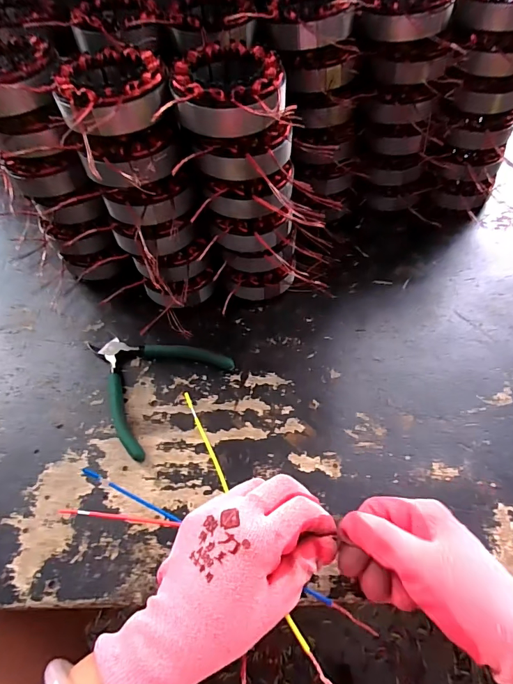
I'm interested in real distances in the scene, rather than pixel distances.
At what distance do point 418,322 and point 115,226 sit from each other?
33.1 cm

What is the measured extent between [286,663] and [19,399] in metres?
0.673

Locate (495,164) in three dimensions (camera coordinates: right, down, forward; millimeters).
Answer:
(294, -218, 492)

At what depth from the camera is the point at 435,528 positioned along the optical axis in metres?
0.246

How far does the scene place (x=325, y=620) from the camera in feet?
2.446

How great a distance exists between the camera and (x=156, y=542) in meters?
0.323

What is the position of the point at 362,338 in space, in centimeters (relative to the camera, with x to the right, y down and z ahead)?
(11.5, -0.3, 43.3)

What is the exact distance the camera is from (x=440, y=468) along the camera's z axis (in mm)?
349

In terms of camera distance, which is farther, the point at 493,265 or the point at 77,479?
the point at 493,265

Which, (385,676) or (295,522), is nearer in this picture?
(295,522)

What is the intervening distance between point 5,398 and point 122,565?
8.22 inches

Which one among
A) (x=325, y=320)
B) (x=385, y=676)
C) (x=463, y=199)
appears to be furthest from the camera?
(x=385, y=676)

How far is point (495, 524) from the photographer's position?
322 mm

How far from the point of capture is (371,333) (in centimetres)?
43.6

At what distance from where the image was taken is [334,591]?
0.972ft

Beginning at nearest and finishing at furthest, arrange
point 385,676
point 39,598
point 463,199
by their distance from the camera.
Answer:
1. point 39,598
2. point 463,199
3. point 385,676

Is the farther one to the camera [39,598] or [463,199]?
[463,199]

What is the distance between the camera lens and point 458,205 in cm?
51.9

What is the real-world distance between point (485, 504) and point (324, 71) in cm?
42.8

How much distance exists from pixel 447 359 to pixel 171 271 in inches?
11.71

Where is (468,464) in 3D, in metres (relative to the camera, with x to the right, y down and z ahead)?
(0.185, 0.108, 0.350)

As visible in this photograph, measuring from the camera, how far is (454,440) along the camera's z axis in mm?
364

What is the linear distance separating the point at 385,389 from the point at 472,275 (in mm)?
195
